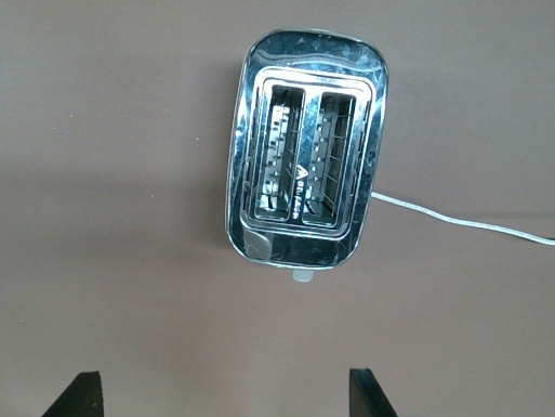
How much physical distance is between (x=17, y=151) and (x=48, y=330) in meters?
0.292

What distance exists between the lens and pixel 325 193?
491 millimetres

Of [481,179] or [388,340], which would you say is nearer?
[481,179]

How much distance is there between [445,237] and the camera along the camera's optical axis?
2.144 ft

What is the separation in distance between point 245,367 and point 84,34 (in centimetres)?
56.2

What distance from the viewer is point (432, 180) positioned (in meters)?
0.636

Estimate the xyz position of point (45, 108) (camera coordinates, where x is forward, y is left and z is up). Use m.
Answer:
(0.593, 0.337, 0.145)

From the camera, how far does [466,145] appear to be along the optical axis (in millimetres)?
629

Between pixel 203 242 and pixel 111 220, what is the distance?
14.5 cm

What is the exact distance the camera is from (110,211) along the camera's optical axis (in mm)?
625

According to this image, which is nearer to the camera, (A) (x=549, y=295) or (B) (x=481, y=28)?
(B) (x=481, y=28)

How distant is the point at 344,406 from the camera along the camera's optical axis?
70.3 centimetres

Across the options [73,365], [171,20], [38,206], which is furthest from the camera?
[73,365]

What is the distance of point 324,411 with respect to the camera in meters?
0.703

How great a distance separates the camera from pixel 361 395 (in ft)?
0.424

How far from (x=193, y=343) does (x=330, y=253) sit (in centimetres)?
33.2

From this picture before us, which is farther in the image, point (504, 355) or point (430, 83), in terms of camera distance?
point (504, 355)

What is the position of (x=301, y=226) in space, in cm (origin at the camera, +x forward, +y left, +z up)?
(45.9, -2.5, -2.0)

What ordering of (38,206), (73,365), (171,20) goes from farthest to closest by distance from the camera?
(73,365) > (38,206) > (171,20)

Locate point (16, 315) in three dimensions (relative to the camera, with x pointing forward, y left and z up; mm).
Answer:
(650, 426, -175)

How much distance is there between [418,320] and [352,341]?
0.111 m

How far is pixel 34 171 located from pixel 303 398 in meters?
0.563

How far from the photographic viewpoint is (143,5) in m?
0.575
